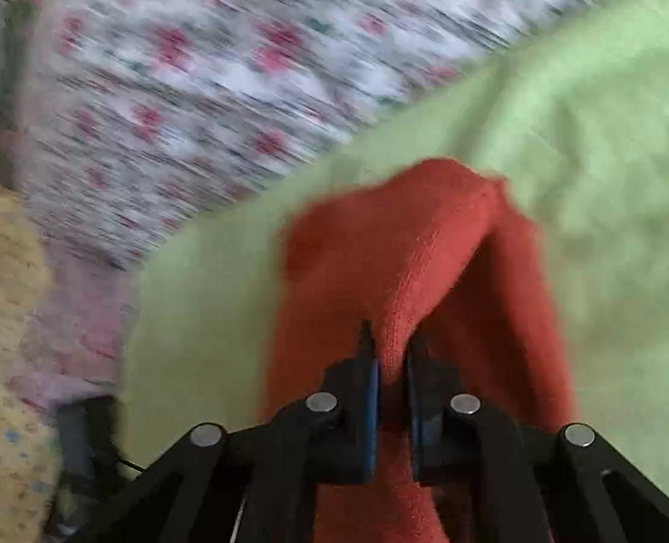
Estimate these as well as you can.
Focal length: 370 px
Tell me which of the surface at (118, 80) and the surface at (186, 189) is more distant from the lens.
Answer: surface at (186, 189)
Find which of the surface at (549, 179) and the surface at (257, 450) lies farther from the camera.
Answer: surface at (549, 179)
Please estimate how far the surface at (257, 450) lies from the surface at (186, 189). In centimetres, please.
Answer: 45.0
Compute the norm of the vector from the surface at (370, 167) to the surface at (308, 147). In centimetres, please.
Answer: 8.7
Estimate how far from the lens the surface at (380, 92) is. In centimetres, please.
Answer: 28.7
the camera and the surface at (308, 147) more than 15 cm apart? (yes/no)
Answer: Yes
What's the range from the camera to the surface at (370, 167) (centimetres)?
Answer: 30.9
